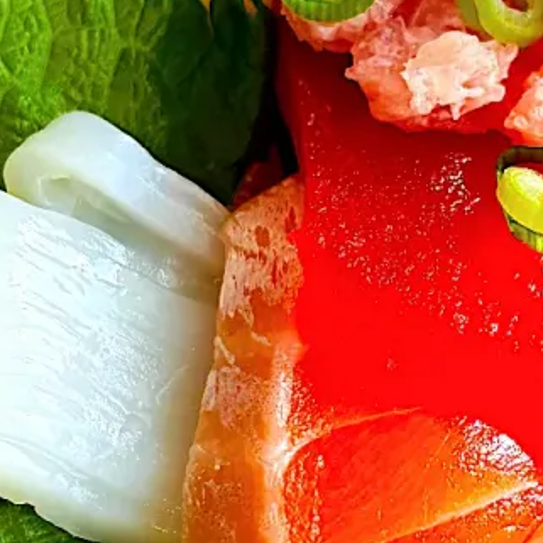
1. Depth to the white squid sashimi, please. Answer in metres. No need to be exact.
Approx. 0.24 m
